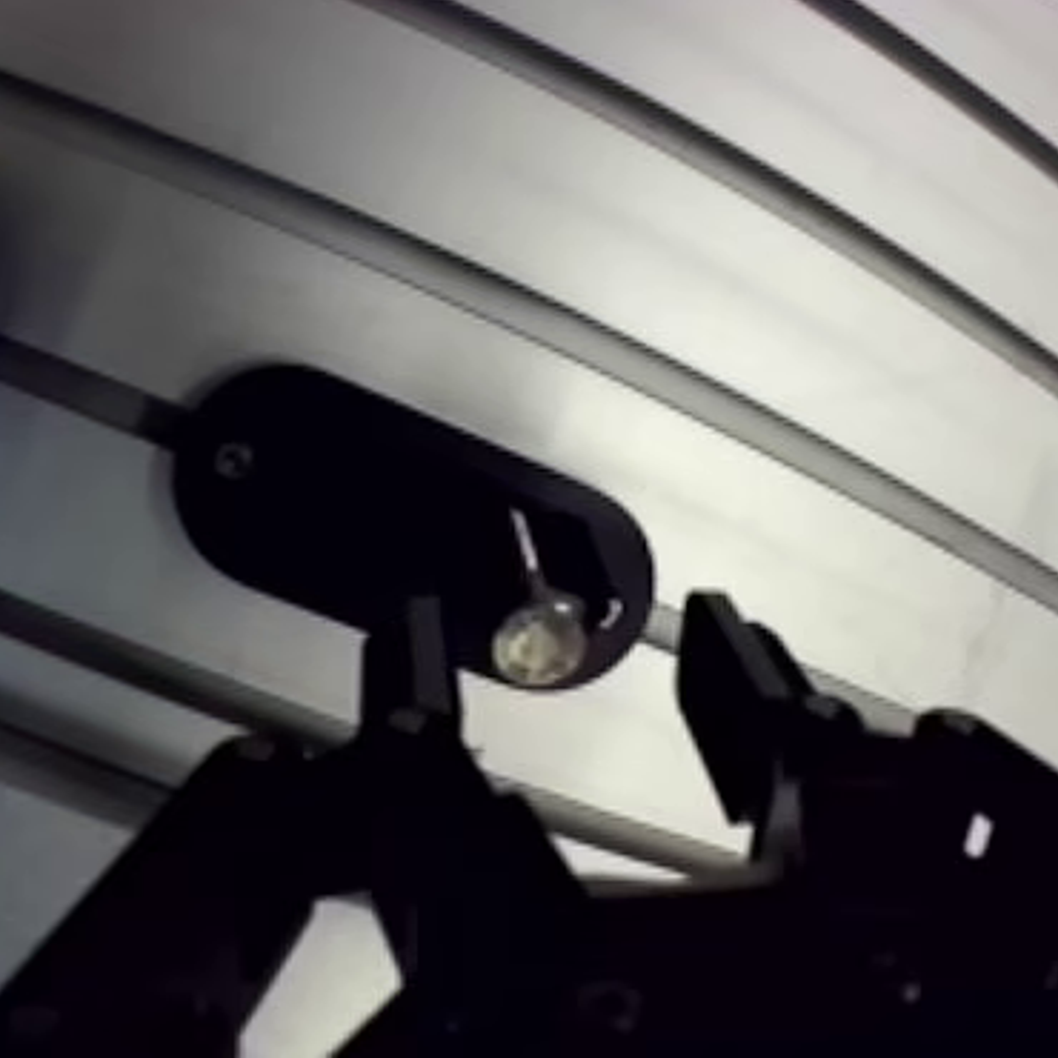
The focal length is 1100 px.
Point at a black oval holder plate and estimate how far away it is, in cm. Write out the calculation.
Location: (347, 504)
Opposite edges: (182, 438), (644, 622)
Apparent span = sqrt((644 - 182)^2 + (622 - 438)^2) = 497 px
Real span: about 10.2 cm
Distance from the camera = focal length * real span / apparent span = 1100 * 10.2 / 497 = 22.6 cm
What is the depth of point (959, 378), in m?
0.238
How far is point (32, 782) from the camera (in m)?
0.222
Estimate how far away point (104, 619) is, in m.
0.225
